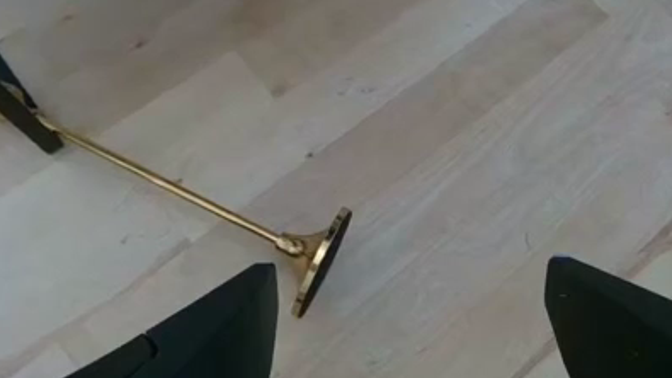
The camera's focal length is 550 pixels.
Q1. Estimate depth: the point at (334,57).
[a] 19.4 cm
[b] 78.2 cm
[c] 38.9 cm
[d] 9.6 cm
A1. [c]

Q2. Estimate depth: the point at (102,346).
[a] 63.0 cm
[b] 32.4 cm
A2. [b]

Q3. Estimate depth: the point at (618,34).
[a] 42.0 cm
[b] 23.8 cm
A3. [a]

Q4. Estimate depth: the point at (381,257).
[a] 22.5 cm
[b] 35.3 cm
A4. [b]

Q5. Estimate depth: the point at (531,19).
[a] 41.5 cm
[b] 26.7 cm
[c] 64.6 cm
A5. [a]

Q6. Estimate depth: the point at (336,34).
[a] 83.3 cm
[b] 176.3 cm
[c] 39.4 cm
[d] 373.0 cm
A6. [c]

